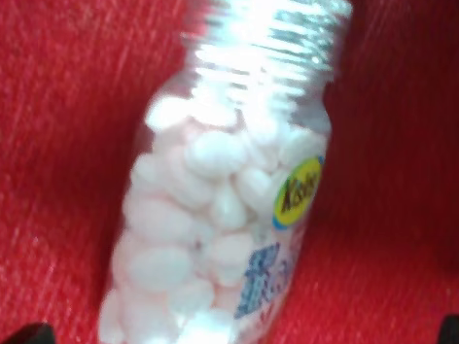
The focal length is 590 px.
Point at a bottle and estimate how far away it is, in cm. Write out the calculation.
Location: (231, 137)
Edge pixels: (129, 177), (305, 221)
Apparent size = √((305 - 129)² + (221 - 177)²) = 181 px
True size ≈ 3.8 cm
Distance from the camera = focal length × true size / apparent size = 590 × 3.8 / 181 = 12.4 cm
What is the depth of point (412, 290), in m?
0.153
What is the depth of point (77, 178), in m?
0.137
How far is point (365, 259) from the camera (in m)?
0.150
